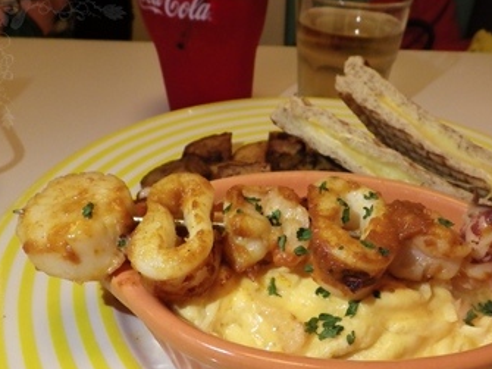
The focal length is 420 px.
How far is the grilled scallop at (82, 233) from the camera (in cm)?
15.3
